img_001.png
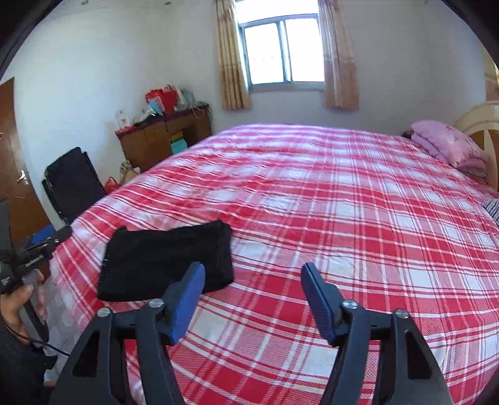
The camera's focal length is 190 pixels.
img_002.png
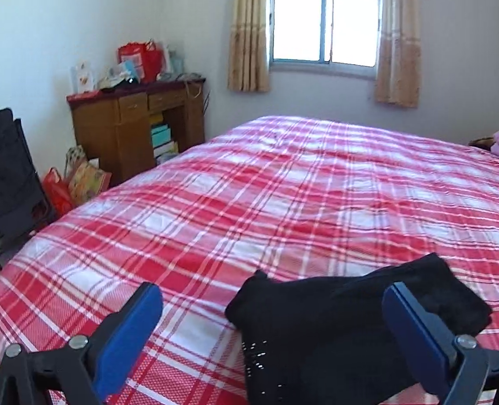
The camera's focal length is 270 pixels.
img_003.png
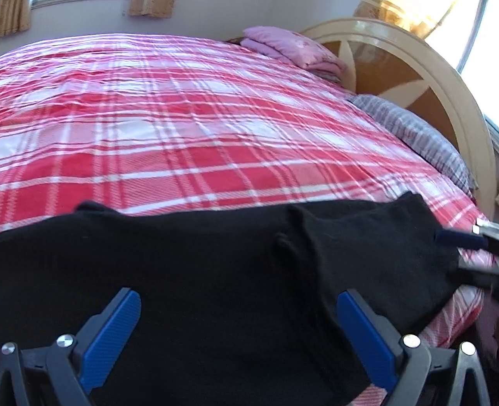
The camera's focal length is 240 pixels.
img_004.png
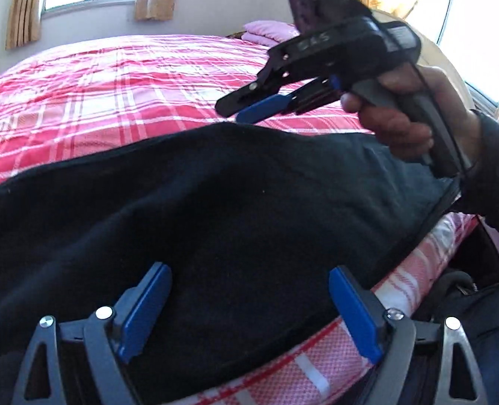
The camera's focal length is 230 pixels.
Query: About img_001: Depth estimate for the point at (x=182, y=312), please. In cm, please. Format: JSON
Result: {"result_cm": 7.7}
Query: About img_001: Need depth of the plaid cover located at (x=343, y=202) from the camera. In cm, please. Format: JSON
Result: {"result_cm": 43.5}
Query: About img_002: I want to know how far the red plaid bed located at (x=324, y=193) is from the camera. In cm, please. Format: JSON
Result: {"result_cm": 53.1}
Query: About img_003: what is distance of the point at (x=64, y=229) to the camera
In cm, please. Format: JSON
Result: {"result_cm": 9.9}
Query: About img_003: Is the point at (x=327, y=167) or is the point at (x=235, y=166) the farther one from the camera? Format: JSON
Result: {"result": "point at (x=327, y=167)"}
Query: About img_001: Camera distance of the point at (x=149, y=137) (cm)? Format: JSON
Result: {"result_cm": 164.7}
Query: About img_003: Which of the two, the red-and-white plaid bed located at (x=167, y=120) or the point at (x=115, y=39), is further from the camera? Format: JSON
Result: {"result": "point at (x=115, y=39)"}
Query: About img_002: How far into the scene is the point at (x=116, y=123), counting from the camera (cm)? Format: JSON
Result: {"result_cm": 144.1}
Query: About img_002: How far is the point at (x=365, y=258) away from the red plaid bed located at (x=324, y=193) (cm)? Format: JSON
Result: {"result_cm": 21.0}
